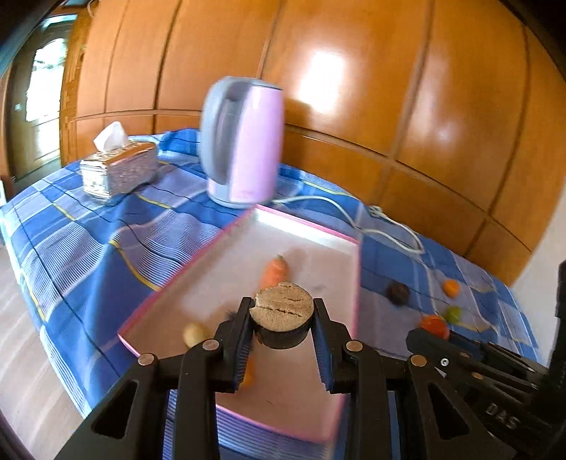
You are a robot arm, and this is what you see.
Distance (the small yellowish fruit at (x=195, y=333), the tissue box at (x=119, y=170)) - 36.5 cm
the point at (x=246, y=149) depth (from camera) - 33.8 cm
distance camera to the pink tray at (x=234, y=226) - 31.2 cm
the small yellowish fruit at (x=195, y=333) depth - 16.6 cm
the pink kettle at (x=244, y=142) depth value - 32.8 cm
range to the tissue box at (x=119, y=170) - 32.0 cm
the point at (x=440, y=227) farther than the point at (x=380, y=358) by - 44.7 cm
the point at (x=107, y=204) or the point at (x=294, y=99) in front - the point at (x=107, y=204)
